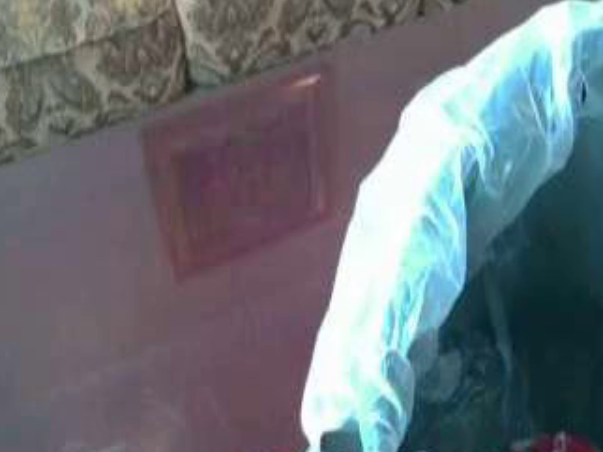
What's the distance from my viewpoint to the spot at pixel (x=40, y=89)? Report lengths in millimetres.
Roughly 1132 mm.
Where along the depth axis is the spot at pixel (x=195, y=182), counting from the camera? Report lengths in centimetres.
Depth: 75.9 cm.
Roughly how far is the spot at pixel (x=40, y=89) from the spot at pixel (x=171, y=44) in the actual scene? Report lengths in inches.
About 9.7 in.
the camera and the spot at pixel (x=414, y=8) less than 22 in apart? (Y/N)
N
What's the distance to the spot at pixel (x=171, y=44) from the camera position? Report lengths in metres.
It's about 1.191 m away.
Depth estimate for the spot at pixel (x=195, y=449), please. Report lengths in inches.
It's 21.1 in away.
